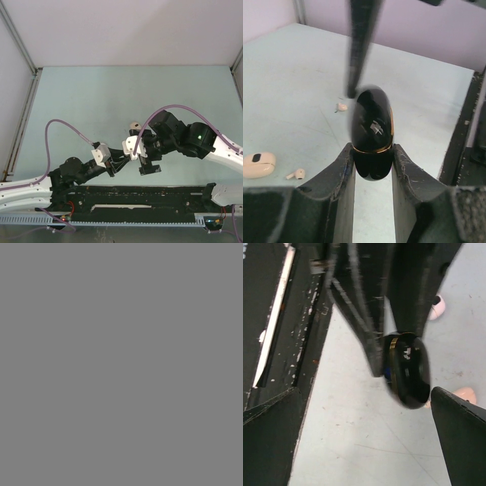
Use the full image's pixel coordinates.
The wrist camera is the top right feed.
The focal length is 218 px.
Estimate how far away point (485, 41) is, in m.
0.642
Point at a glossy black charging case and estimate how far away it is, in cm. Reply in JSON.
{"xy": [372, 133], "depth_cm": 11.1}
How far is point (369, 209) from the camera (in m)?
0.332
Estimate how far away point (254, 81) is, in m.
0.555
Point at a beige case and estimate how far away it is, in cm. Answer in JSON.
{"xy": [258, 164], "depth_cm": 35.4}
